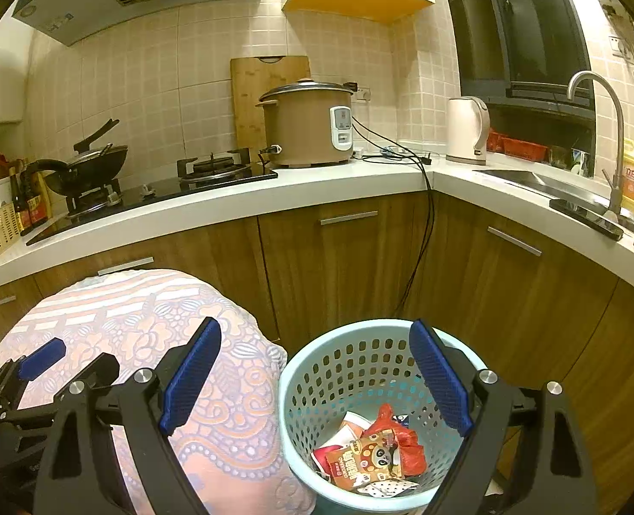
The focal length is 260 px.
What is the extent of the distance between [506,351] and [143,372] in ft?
2.204

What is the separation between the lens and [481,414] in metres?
0.056

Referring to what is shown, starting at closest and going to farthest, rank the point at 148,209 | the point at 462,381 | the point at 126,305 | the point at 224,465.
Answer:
the point at 462,381 < the point at 224,465 < the point at 126,305 < the point at 148,209

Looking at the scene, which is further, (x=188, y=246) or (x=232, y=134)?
(x=232, y=134)

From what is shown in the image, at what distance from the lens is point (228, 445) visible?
174 millimetres

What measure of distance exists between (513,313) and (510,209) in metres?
0.228

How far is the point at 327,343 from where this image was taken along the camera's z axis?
35.1 centimetres

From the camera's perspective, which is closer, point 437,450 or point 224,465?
point 224,465

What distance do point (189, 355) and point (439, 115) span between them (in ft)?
4.130

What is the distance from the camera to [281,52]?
0.820m

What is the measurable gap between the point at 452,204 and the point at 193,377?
0.641m

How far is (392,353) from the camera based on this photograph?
0.380m

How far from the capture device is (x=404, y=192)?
591 millimetres

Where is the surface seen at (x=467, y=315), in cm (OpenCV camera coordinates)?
(39.2, 15.2, 59.9)

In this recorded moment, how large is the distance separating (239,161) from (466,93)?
1122mm

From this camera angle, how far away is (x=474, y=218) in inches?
20.43

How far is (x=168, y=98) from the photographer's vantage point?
0.752m

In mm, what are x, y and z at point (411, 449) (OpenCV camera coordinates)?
(135, 275, 286)

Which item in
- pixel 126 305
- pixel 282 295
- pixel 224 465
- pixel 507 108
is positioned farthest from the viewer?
pixel 507 108

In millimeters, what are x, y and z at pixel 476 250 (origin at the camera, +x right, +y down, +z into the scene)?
(373, -15, 536)

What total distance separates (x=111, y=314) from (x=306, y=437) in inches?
14.02

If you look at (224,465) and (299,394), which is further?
(299,394)

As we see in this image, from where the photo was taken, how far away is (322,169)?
640 millimetres
